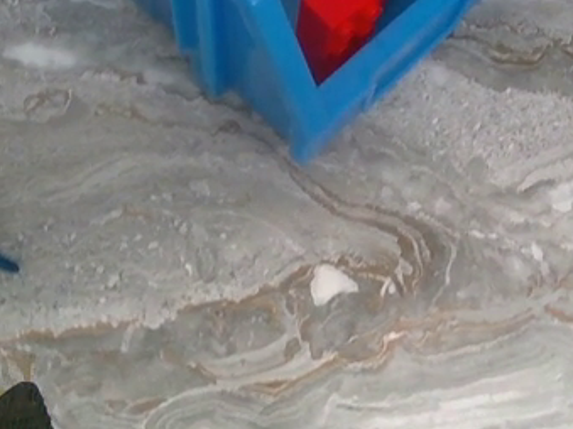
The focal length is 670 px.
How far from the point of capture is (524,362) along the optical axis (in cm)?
30.4

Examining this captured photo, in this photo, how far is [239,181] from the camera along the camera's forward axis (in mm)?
322

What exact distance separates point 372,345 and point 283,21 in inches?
5.95

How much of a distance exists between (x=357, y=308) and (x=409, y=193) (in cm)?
6.3

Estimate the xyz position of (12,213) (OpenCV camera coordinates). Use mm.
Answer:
(-122, -1, 310)

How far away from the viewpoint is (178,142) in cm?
32.5

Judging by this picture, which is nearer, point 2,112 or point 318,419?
point 318,419

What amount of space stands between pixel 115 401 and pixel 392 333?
12.3cm

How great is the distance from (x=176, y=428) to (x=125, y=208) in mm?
100

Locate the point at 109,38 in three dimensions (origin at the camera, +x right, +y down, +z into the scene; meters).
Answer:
(-0.088, -0.089, 0.339)

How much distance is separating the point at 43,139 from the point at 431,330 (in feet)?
0.664

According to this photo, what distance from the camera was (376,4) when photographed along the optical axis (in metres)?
0.283

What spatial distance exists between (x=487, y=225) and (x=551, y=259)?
0.036 meters

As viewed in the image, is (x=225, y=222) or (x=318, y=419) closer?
(x=318, y=419)

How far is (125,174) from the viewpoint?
0.319 meters

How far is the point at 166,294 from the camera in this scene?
304 millimetres

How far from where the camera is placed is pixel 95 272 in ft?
1.001

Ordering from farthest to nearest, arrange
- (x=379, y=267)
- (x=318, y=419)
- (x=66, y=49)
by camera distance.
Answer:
(x=66, y=49) → (x=379, y=267) → (x=318, y=419)

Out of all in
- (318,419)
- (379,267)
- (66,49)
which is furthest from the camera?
(66,49)

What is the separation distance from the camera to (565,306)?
12.34 inches

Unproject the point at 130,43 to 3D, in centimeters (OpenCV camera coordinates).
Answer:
(-7.8, -8.7, 33.9)

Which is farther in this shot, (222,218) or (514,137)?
(514,137)

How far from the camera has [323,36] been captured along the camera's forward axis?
0.283 metres
